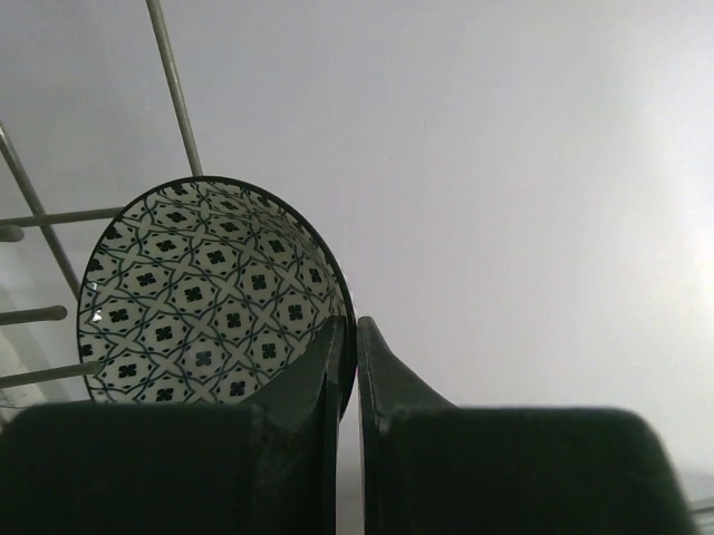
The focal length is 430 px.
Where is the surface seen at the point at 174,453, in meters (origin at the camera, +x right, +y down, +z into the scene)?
(-0.014, 0.013, 0.032)

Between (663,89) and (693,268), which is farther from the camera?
(693,268)

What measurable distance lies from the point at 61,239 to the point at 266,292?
0.692 ft

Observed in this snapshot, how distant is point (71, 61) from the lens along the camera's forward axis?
24.6 cm

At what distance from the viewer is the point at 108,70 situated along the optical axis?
25.0 centimetres

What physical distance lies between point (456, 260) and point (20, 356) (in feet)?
1.069

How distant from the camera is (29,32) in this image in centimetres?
23.8

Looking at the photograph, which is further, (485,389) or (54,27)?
(485,389)

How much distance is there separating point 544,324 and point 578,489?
38.9 cm

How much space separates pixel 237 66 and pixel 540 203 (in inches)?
9.06

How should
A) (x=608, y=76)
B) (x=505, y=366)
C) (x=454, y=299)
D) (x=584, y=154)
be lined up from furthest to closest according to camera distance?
(x=505, y=366), (x=454, y=299), (x=584, y=154), (x=608, y=76)

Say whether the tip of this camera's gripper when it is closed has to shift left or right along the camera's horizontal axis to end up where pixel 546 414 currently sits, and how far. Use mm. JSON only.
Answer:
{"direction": "right", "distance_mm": 19}

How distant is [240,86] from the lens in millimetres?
262

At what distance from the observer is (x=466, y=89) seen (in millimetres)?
277

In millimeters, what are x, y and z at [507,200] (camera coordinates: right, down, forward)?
(109, -54, 320)

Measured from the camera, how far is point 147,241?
0.570ft

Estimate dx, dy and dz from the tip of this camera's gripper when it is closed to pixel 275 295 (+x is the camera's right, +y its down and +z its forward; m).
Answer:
(-0.032, -0.009, 0.033)

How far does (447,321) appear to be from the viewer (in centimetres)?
37.1

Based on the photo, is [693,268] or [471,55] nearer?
[471,55]

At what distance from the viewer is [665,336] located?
423 millimetres

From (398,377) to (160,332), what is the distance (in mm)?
128

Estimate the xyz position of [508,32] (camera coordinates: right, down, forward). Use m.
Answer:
(0.091, -0.147, 0.263)

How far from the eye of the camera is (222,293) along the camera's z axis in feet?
0.606

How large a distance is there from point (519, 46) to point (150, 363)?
273mm

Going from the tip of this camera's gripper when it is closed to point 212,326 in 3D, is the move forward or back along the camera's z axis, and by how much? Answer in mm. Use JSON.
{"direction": "forward", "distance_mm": 38}

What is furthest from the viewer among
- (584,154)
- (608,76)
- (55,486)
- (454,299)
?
(454,299)

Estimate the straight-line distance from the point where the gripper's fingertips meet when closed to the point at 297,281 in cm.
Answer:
3.9
